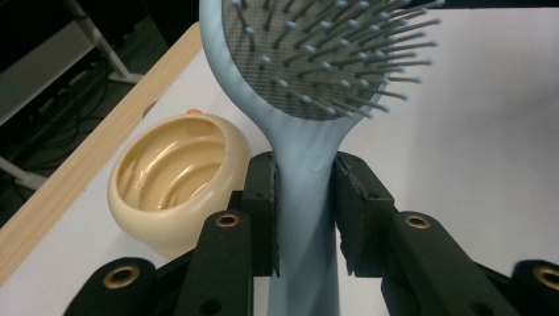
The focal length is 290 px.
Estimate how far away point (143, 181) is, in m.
0.227
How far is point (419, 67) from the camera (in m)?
0.340
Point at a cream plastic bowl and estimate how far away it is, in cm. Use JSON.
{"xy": [174, 181], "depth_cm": 25.6}
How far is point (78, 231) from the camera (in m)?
0.294
